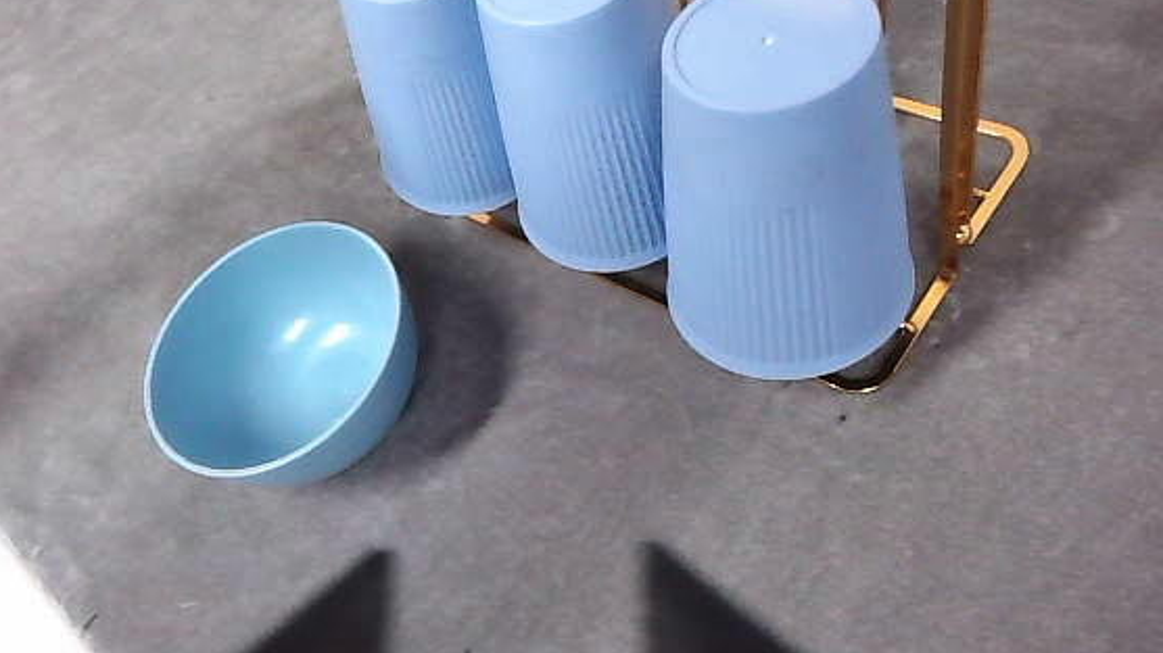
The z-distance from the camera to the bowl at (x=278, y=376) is 43.7 cm.
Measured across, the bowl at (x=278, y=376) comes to 11.8 cm.
